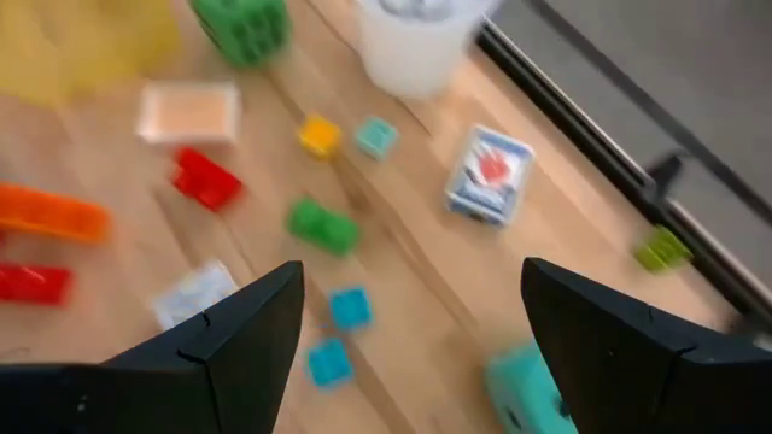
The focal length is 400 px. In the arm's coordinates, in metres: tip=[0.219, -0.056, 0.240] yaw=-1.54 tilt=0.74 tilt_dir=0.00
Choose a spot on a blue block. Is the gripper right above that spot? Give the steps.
Blue block: at (331, 368)
Where the gripper would land: (390, 342)
Offset right in the image ≈ -0.049 m
Offset up in the image ≈ -0.022 m
Image right, in the arm's axes = (cos(yaw), sin(yaw)) = (cos(-1.54), sin(-1.54)) = (0.031, -1.000)
Image up, in the arm's axes = (-sin(yaw), cos(yaw)) = (1.000, 0.031)
Move = offset right × image right + offset up × image up = -0.049 × (0.031, -1.000) + (-0.022) × (1.000, 0.031) = (-0.024, 0.048) m
Goal = tip + move = (0.219, -0.056) + (-0.024, 0.048) = (0.195, -0.008) m
Length of the move = √((-0.024)² + 0.048²) = 0.054 m
Lined up (within 0.02 m)? 0.054 ≥ 0.02, so no
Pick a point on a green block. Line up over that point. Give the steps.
Green block: at (326, 228)
Where the gripper would land: (390, 342)
Offset right in the image ≈ -0.057 m
Offset up in the image ≈ 0.095 m
Image right, in the arm's axes = (cos(yaw), sin(yaw)) = (cos(-1.54), sin(-1.54)) = (0.031, -1.000)
Image up, in the arm's axes = (-sin(yaw), cos(yaw)) = (1.000, 0.031)
Move = offset right × image right + offset up × image up = -0.057 × (0.031, -1.000) + 0.095 × (1.000, 0.031) = (0.093, 0.060) m
Goal = tip + move = (0.219, -0.056) + (0.093, 0.060) = (0.312, 0.004) m
Length of the move = √(0.093² + 0.060²) = 0.111 m
Lined up before the move (within 0.02 m)? 0.111 ≥ 0.02, so no
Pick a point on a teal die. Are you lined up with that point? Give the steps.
Teal die: at (376, 134)
Where the gripper would land: (390, 342)
Offset right in the image ≈ -0.013 m
Offset up in the image ≈ 0.201 m
Image right, in the arm's axes = (cos(yaw), sin(yaw)) = (cos(-1.54), sin(-1.54)) = (0.031, -1.000)
Image up, in the arm's axes = (-sin(yaw), cos(yaw)) = (1.000, 0.031)
Move = offset right × image right + offset up × image up = -0.013 × (0.031, -1.000) + 0.201 × (1.000, 0.031) = (0.201, 0.019) m
Goal = tip + move = (0.219, -0.056) + (0.201, 0.019) = (0.420, -0.037) m
Length of the move = √(0.201² + 0.019²) = 0.202 m
Lined up (within 0.02 m)? 0.202 ≥ 0.02, so no
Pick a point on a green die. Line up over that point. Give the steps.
Green die: at (664, 252)
Where the gripper would land: (390, 342)
Offset right in the image ≈ 0.264 m
Offset up in the image ≈ 0.080 m
Image right, in the arm's axes = (cos(yaw), sin(yaw)) = (cos(-1.54), sin(-1.54)) = (0.031, -1.000)
Image up, in the arm's axes = (-sin(yaw), cos(yaw)) = (1.000, 0.031)
Move = offset right × image right + offset up × image up = 0.264 × (0.031, -1.000) + 0.080 × (1.000, 0.031) = (0.088, -0.262) m
Goal = tip + move = (0.219, -0.056) + (0.088, -0.262) = (0.307, -0.318) m
Length of the move = √(0.088² + (-0.262)²) = 0.276 m
Lined up before the move (within 0.02 m)? 0.276 ≥ 0.02, so no
